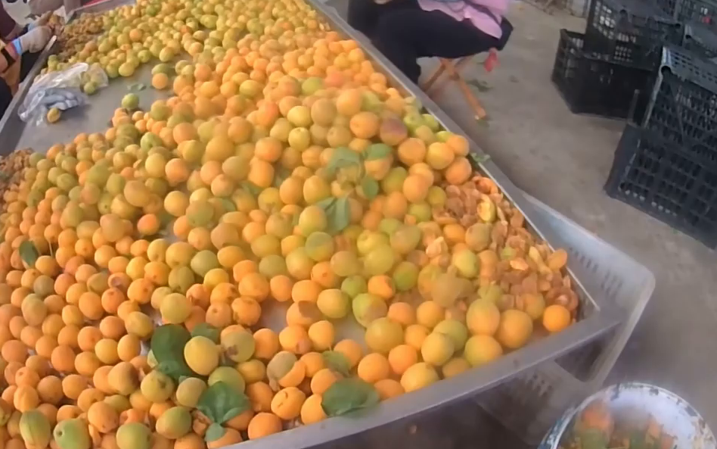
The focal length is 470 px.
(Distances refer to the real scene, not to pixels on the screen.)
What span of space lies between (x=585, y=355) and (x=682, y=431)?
0.437 metres

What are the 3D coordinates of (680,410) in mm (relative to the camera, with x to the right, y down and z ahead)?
(507, 282, 552)

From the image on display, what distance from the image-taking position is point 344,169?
0.716 metres

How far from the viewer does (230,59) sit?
1126 mm

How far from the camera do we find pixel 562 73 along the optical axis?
201.0 cm

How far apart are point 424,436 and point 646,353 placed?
0.648m

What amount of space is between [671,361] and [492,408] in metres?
0.565

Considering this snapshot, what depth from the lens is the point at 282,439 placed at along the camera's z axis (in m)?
0.442

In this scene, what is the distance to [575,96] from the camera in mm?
1936

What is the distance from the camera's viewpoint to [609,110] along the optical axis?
1814 millimetres

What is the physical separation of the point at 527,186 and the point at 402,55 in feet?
2.029

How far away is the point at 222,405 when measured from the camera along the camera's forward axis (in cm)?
47.4

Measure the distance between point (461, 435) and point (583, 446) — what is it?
363 millimetres

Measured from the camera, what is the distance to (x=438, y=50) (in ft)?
5.104

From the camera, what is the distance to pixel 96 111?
111.1 cm

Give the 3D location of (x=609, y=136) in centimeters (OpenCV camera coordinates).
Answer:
(104.9, -36.8, 171.6)

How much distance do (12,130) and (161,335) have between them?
0.937 metres

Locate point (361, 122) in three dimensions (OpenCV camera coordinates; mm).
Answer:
(6, -165, 746)
